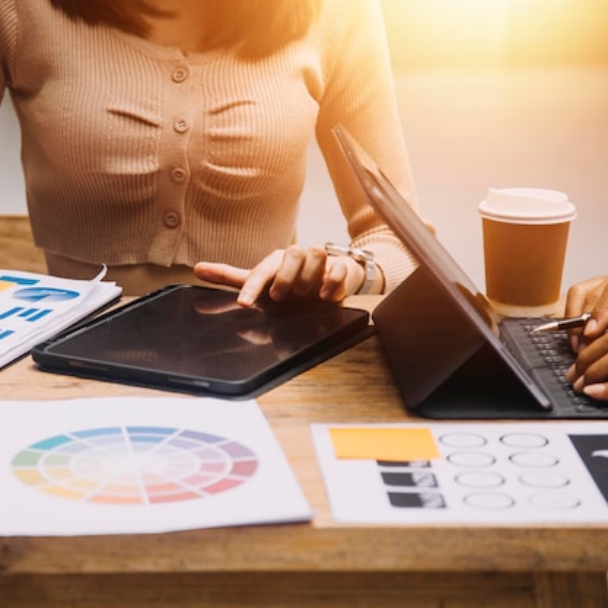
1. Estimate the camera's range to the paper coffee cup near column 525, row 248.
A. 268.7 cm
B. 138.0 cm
B
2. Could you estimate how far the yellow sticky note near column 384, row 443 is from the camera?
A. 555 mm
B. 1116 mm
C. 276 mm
B
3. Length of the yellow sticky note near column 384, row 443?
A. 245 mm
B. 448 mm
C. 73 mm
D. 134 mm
C
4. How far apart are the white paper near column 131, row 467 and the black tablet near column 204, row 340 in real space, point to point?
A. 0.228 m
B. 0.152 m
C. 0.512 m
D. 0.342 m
A
